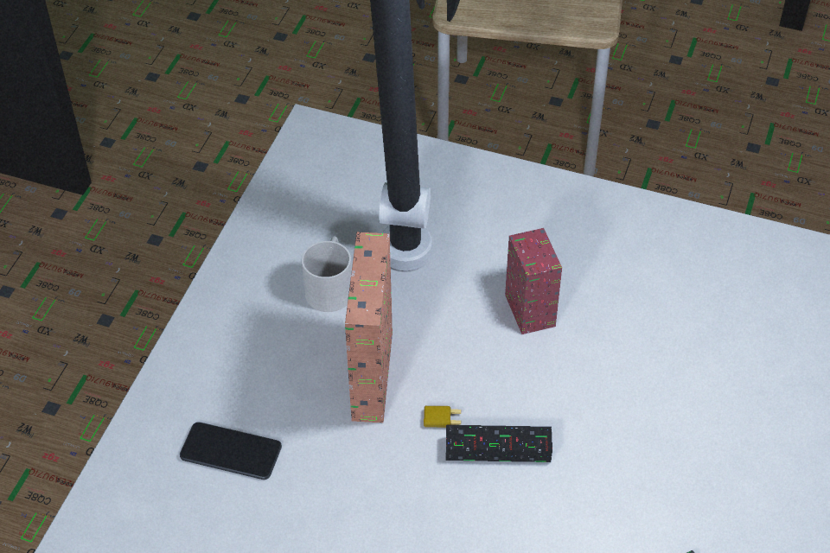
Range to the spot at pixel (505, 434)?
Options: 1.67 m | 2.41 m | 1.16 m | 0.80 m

2.41 m

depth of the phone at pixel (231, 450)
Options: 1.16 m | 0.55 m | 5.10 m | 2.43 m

2.43 m

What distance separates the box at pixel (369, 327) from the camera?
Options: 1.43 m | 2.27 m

2.27 m

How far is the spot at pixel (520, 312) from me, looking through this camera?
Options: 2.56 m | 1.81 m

2.56 m

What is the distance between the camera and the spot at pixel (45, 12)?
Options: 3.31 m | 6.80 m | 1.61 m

3.31 m

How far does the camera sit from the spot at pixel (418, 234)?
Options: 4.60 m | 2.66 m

2.66 m

